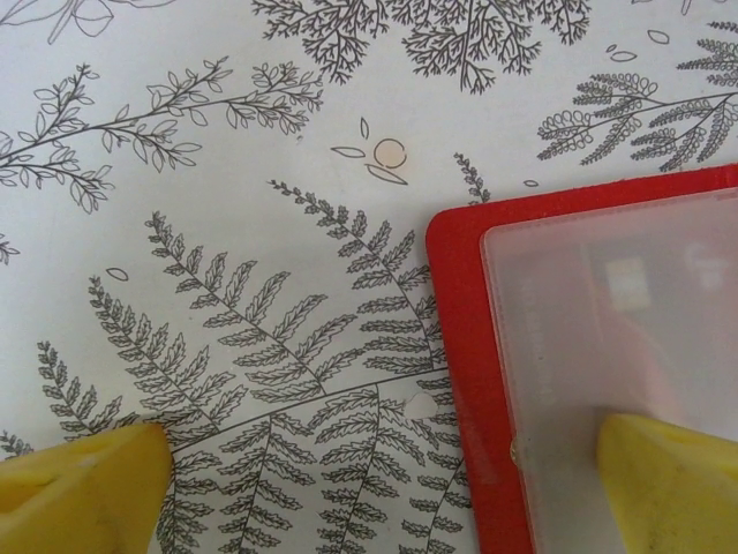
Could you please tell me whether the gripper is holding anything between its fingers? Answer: No, the gripper's fingers are open and nothing is clasped between them, though one finger is over the red and translucent item.
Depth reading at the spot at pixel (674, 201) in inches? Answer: 4.0 inches
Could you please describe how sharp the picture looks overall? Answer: Slightly soft and grainy
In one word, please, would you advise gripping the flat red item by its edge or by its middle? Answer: Edge
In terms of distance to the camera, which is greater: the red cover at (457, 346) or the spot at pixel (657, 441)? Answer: the red cover at (457, 346)
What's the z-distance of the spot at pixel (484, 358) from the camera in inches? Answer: 3.8 inches
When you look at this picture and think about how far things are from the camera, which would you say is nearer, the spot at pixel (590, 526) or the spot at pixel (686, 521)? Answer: the spot at pixel (686, 521)
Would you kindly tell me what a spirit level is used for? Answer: A spirit level is used to check whether a surface is perfectly horizontal or vertical.
